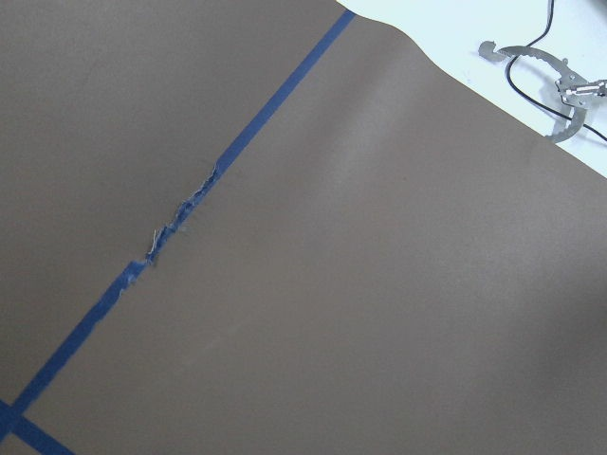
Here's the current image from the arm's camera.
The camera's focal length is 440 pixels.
Between point (470,192) and point (169,323), the lens is nearest to point (169,323).
Between point (540,253) and point (384,440), the lens is nearest to point (384,440).
Between point (84,132) and point (9,384), the lens is nearest to point (9,384).
